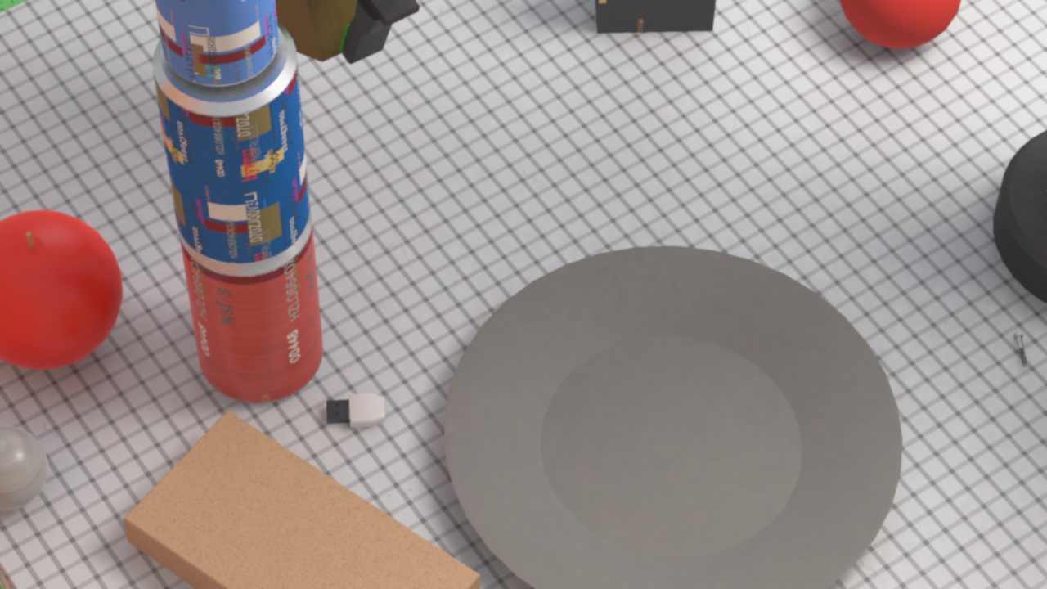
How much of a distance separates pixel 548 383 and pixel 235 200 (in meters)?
0.23

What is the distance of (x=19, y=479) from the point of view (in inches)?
52.27

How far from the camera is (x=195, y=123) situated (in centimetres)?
120.8

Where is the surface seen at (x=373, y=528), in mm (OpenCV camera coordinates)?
(-75, 116, 1325)

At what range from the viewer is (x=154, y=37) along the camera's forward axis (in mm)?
1543

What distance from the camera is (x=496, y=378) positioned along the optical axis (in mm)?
1392

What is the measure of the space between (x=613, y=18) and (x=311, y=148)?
193mm

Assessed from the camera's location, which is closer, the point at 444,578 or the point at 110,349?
the point at 444,578

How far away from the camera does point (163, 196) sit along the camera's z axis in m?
1.48

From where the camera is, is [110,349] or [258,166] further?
[110,349]

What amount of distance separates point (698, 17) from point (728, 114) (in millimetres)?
65

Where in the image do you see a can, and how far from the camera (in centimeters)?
[236,159], 122.6 centimeters

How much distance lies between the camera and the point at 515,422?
138.1 cm

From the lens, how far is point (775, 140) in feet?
4.93

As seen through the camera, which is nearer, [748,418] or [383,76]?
[748,418]

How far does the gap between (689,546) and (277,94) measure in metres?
0.32

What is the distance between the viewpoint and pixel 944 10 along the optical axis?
150.6 centimetres

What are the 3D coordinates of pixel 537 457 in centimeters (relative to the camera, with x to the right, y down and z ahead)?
(0.7, 8.4, 137.3)

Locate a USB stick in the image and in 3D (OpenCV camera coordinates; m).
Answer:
[357,411], at (-0.087, 0.061, 1.385)
